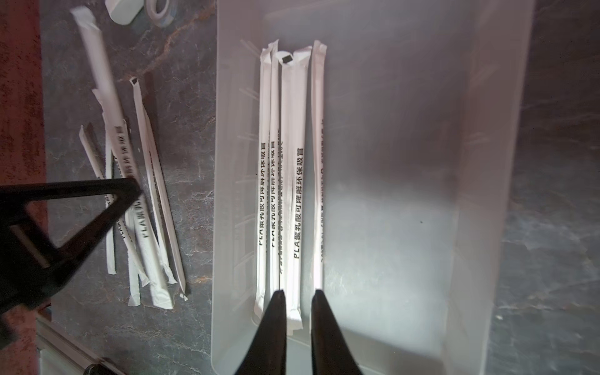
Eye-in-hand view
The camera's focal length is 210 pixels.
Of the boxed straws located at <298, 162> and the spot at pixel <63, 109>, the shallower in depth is the boxed straws located at <298, 162>.
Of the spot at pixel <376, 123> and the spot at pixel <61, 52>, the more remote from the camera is the spot at pixel <61, 52>.
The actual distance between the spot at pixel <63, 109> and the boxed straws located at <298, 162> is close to 42.4 cm.
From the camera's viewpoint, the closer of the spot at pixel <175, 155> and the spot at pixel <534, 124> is the spot at pixel <534, 124>.
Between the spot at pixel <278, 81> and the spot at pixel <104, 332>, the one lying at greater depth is the spot at pixel <104, 332>.
